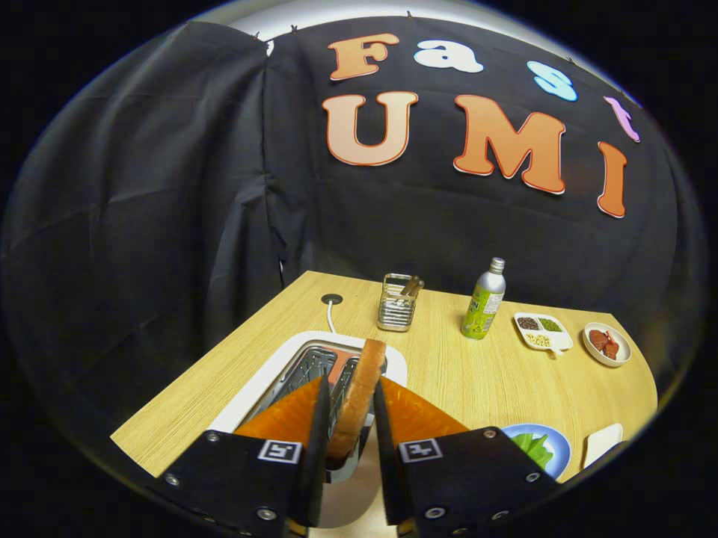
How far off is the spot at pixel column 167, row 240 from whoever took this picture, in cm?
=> 52 centimeters
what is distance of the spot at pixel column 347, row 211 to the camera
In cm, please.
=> 82 centimeters
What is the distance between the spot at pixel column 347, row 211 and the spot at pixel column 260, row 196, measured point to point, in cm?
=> 32 centimeters
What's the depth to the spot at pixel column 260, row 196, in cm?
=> 79 centimeters
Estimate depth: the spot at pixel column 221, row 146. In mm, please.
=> 597 millimeters
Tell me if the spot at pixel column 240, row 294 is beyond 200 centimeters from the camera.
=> nope
